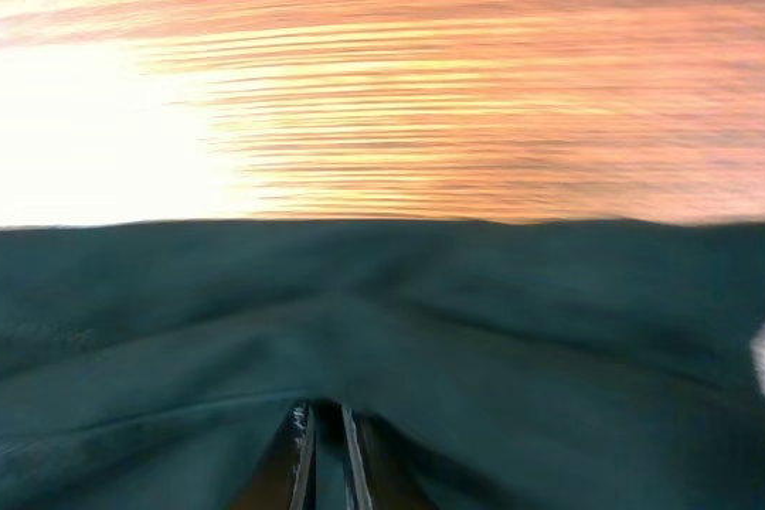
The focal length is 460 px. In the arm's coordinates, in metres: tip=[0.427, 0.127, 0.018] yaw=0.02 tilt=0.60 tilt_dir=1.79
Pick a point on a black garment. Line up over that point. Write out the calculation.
Black garment: pixel (111, 352)
Where the gripper would land: (354, 398)
Gap right in the picture ≈ -0.078 m
Gap up in the picture ≈ 0.011 m
Picture right, in the arm's axes = (cos(yaw), sin(yaw)) = (cos(0.02), sin(0.02)) = (1.000, 0.020)
Picture up, in the arm's axes = (-sin(yaw), cos(yaw)) = (-0.020, 1.000)
Move = gap right × picture right + gap up × picture up = -0.078 × (1.000, 0.020) + 0.011 × (-0.020, 1.000) = (-0.078, 0.009) m
New position = tip + move = (0.427, 0.127) + (-0.078, 0.009) = (0.349, 0.136) m
Distance to move = √((-0.078)² + 0.009²) = 0.079 m
Lined up to begin with (within 0.02 m)? 0.079 ≥ 0.02, so no
